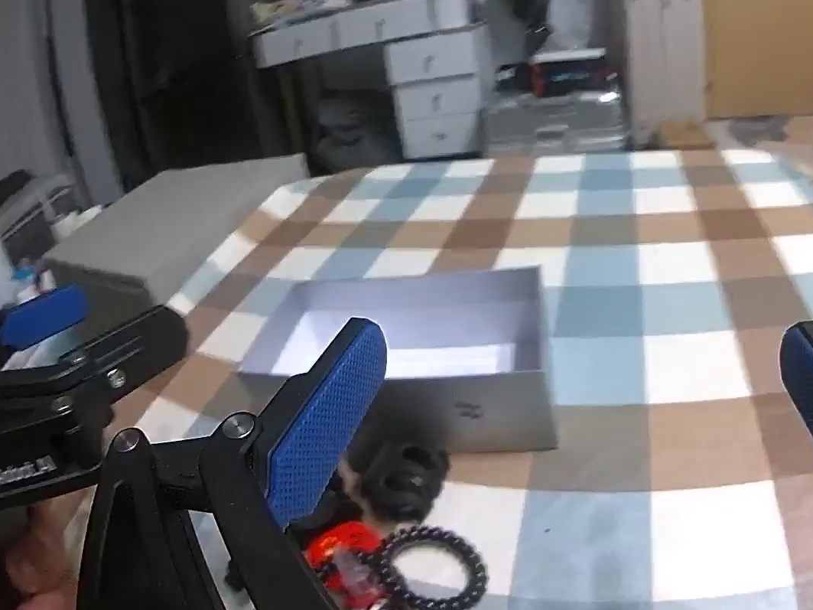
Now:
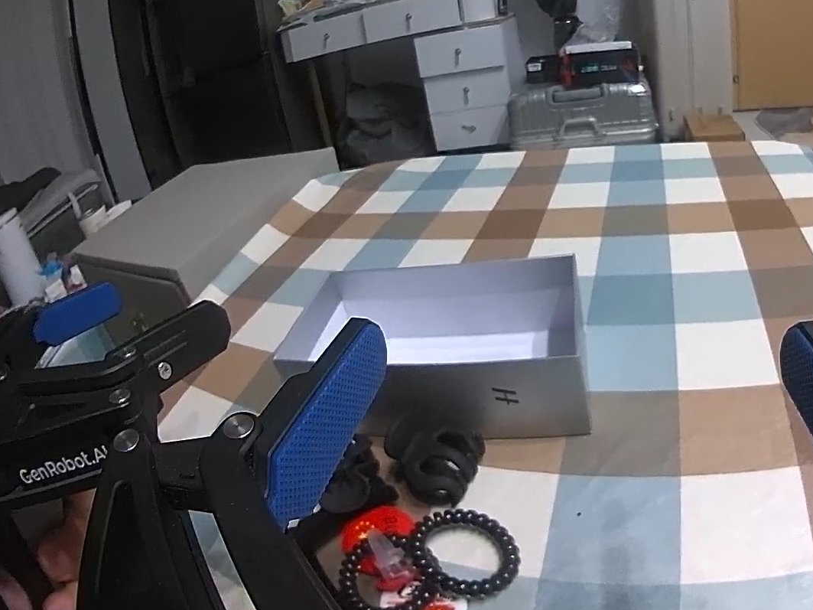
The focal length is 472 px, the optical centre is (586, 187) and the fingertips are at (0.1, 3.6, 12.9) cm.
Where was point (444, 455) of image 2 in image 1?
[408, 470]
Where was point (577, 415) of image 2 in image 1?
[543, 430]
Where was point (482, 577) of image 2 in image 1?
[450, 595]
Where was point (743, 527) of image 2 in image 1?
[715, 542]
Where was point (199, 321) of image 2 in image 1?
[156, 327]
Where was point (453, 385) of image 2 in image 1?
[417, 399]
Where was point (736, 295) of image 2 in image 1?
[707, 306]
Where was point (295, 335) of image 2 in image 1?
[260, 345]
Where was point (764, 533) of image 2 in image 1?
[737, 547]
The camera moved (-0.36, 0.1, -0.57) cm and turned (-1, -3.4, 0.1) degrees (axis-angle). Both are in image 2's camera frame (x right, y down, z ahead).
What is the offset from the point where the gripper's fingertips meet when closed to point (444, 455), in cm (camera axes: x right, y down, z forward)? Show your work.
Match in image 1: (408, 470)
Lens distortion: too large to triangulate
Depth ≈ 20.2 cm
Right of the camera ≈ -7.2 cm
Down from the camera ≈ 13.4 cm
Offset = (right, down, depth) - fingertips = (-7.2, 13.4, 20.2) - (0.1, 3.6, 12.9) = (-7.3, 9.8, 7.3) cm
If I closed now, would that point be between the fingertips? no
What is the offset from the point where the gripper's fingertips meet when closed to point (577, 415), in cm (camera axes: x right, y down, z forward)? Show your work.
Match in image 1: (543, 430)
Lens distortion: too large to triangulate
Depth ≈ 23.3 cm
Right of the camera ≈ -0.5 cm
Down from the camera ≈ 12.3 cm
Offset = (right, down, depth) - fingertips = (-0.5, 12.3, 23.3) - (0.1, 3.6, 12.9) = (-0.6, 8.7, 10.4) cm
If I closed now, would that point be between the fingertips? no
